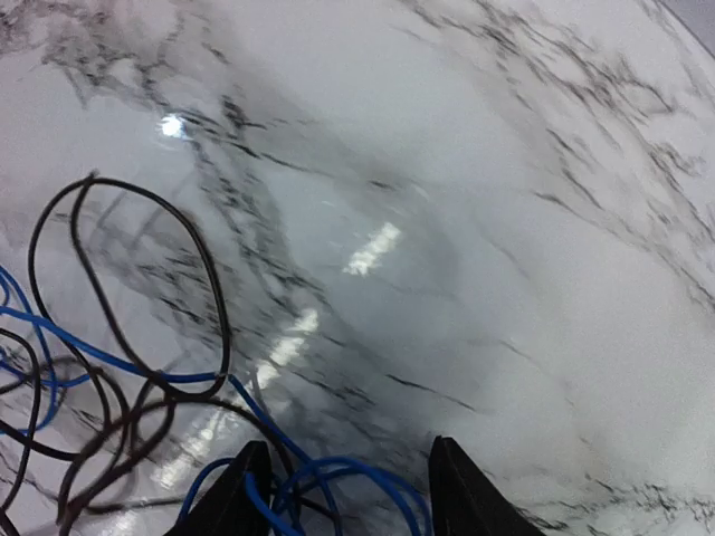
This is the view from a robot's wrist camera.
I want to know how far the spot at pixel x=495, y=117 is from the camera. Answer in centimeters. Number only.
10.7
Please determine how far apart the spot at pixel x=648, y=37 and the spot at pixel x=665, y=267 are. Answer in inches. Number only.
4.1
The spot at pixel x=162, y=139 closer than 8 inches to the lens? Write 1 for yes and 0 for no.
1
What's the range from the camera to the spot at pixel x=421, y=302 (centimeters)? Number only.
10.2
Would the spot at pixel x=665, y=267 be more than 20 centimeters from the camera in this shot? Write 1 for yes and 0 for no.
0
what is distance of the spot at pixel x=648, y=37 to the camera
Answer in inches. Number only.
4.5
